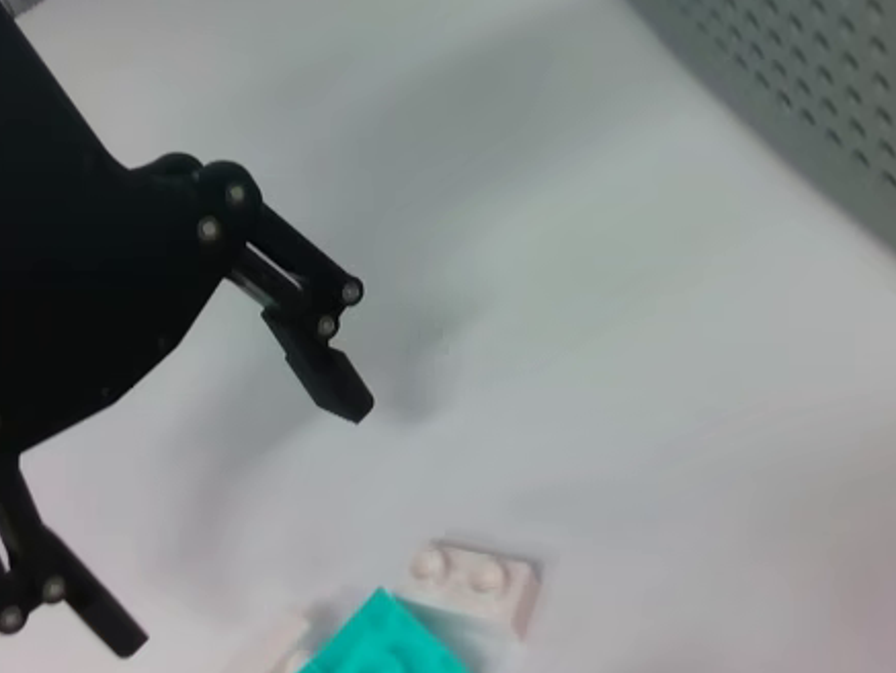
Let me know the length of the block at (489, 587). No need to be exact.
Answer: 3 cm.
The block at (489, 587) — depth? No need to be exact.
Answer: 29 cm.
